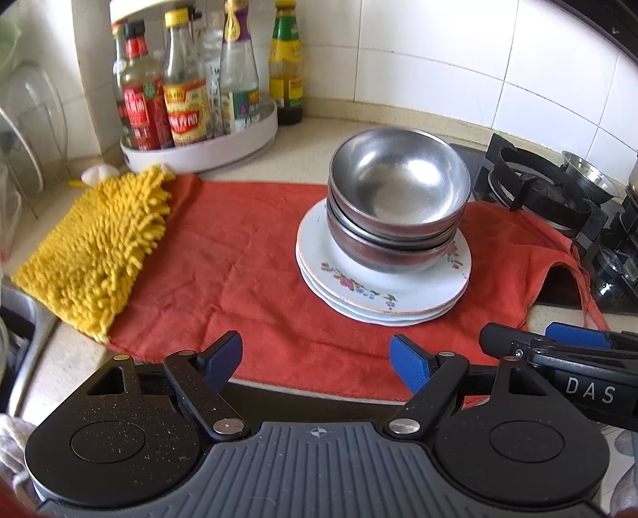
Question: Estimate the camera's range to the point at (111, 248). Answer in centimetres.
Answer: Around 29cm.

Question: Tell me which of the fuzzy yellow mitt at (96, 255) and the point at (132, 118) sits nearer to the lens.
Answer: The fuzzy yellow mitt at (96, 255), by the look of it.

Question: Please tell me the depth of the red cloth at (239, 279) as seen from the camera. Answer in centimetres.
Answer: 29cm, roughly.

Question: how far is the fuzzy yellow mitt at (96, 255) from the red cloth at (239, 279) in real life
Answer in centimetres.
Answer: Roughly 19cm.

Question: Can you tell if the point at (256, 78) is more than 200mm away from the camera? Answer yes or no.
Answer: Yes

